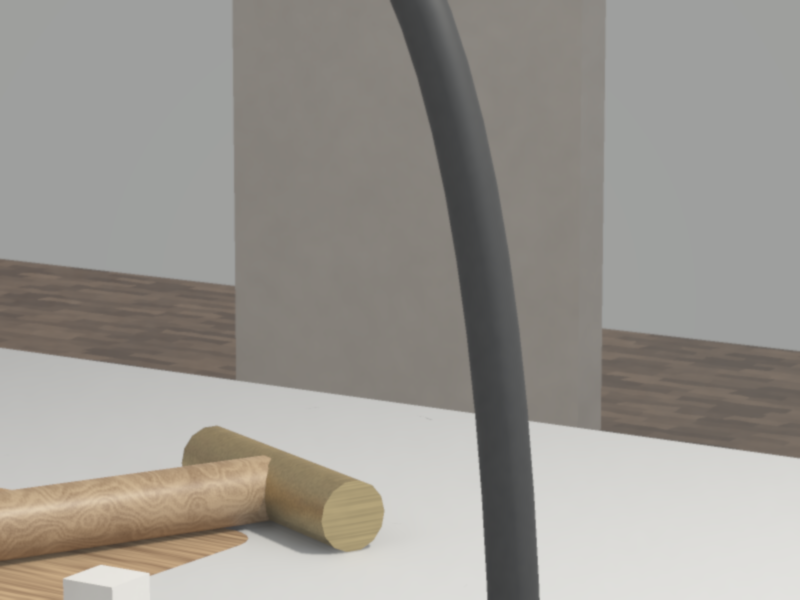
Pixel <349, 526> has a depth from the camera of 1041mm.
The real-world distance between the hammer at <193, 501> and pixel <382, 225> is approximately 2572mm.
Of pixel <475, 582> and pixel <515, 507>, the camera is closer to pixel <515, 507>.
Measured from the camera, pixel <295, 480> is 1057mm away.
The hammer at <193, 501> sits 1055mm from the camera.
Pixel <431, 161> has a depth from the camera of 3565mm.
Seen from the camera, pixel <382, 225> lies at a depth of 3620mm.
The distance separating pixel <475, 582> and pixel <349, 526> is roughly 62mm.
